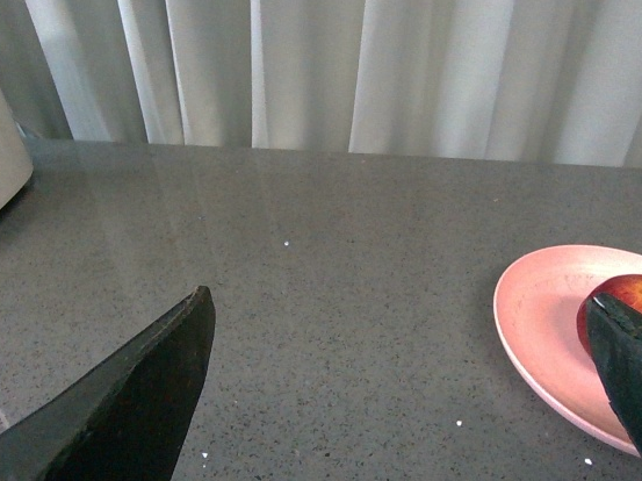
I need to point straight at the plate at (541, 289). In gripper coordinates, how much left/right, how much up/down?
It's 176 mm right and 225 mm down.

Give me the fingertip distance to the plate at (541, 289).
397 mm, roughly.

